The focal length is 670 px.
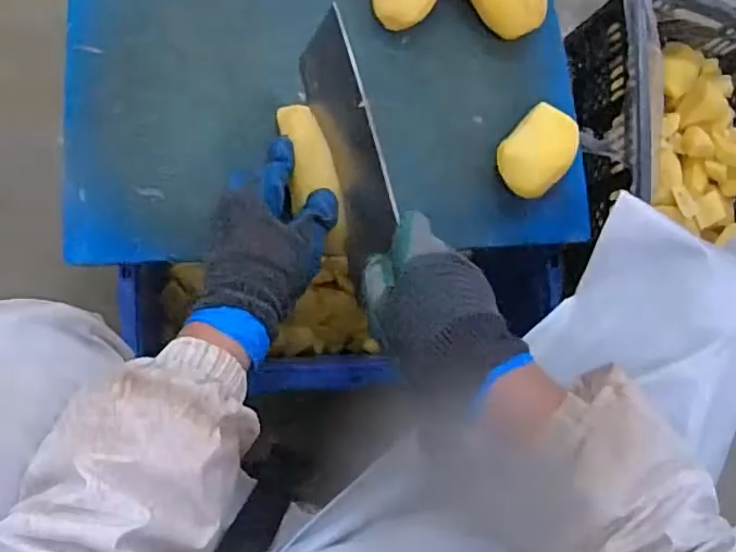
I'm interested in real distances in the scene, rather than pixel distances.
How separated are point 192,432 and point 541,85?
432 mm

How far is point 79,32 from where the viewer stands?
50.5 centimetres

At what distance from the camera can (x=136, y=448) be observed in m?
0.33

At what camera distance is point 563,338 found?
497mm

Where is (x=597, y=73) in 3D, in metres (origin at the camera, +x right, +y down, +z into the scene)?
(0.319, -0.261, 0.838)

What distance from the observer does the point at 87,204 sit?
1.656ft

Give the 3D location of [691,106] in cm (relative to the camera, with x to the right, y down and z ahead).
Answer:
(45.7, -21.7, 82.8)

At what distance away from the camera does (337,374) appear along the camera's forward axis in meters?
0.58

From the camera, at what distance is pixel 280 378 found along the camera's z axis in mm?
569

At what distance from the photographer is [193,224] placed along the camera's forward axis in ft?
1.73

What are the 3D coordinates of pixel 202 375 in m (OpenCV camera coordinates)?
(-0.091, 0.056, 0.362)

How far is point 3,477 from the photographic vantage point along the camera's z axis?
35.9 centimetres

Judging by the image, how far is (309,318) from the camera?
673 mm
